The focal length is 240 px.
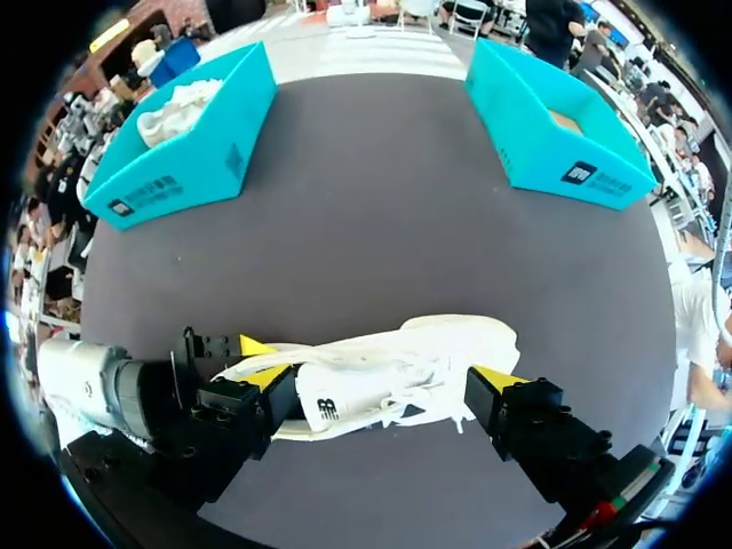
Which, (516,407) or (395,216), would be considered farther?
(395,216)

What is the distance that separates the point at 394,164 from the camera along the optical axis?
0.312 meters

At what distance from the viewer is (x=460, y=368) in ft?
0.599

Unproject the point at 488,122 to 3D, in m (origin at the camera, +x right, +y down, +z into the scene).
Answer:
(0.190, -0.282, 0.330)

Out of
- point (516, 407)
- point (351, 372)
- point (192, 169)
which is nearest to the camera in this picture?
point (516, 407)

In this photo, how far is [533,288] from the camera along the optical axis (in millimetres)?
277

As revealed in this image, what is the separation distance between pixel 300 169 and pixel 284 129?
0.112 meters

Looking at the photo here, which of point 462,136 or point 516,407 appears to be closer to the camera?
point 516,407

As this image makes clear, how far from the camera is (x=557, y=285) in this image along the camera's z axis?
0.280m

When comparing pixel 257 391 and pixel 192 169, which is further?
pixel 192 169

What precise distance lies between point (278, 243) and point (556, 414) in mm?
305

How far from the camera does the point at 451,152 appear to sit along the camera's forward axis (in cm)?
32.3

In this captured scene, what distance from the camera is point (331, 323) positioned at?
0.258 meters

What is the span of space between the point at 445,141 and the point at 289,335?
14.12 inches

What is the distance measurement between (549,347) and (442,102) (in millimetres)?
456

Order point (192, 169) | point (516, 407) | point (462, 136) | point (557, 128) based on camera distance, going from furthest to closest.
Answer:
point (462, 136) > point (192, 169) > point (557, 128) > point (516, 407)

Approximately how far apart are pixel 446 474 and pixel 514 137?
470 millimetres

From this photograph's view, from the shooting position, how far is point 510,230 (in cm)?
29.5

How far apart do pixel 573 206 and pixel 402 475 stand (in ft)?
1.632

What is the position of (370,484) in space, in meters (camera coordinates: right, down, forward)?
(-0.014, 0.243, 0.212)

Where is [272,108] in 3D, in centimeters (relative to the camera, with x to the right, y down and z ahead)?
(-21.3, -33.8, 34.4)

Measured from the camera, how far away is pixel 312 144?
0.317 meters

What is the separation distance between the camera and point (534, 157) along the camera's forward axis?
0.245m
